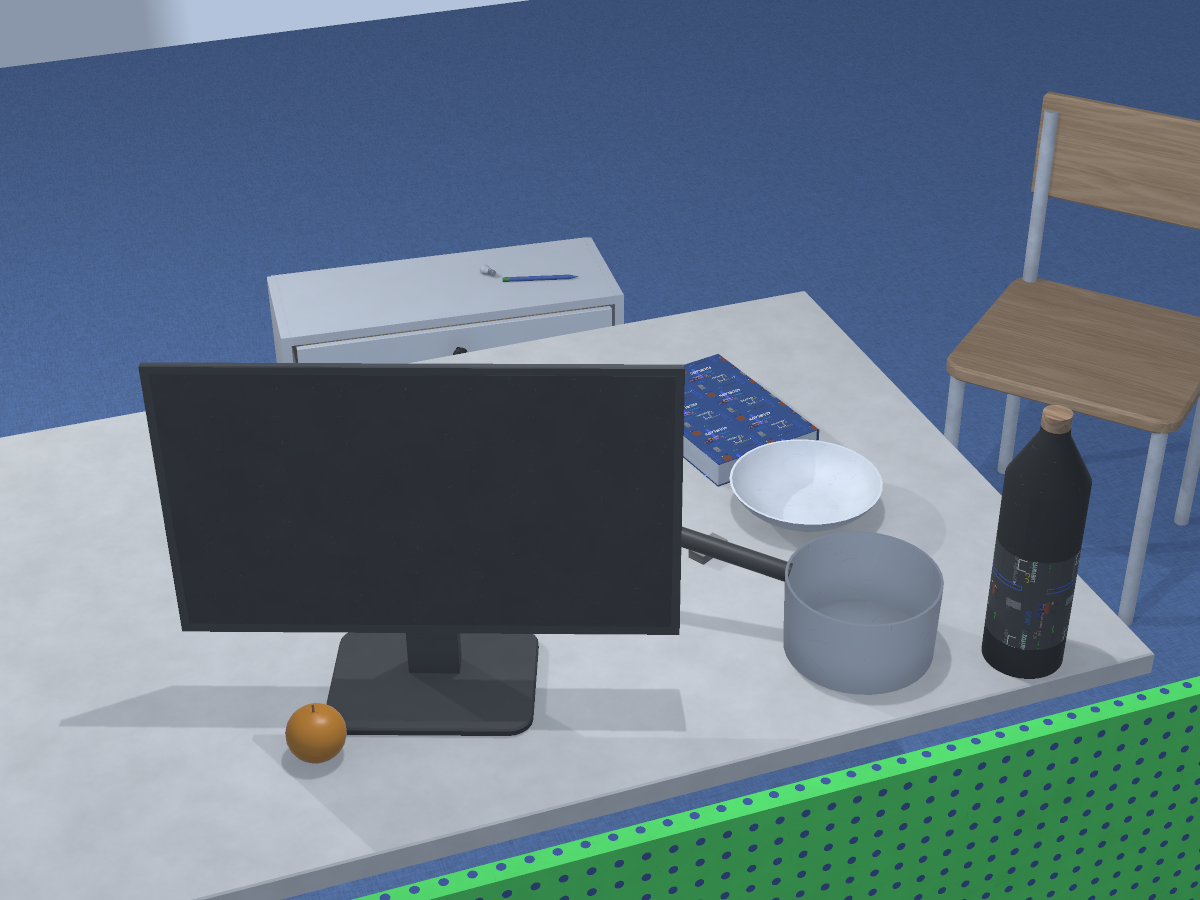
1. Pixel (677, 265) — depth? Reply in plain English.
It's 476 centimetres away.
2. Give the depth of the monitor located at (423, 519) relative to the camera. Reply in plain English.
187 centimetres from the camera.
3. When you look at this photo, can you tell me which of the two, the bottle located at (1037, 552) or the bowl located at (806, 484), is positioned farther away from the camera that took it? Reply in plain English.
The bowl, I'd say.
4. What's the depth of the pot located at (850, 594) in this frame? Reply in plain English.
Close to 210 centimetres.
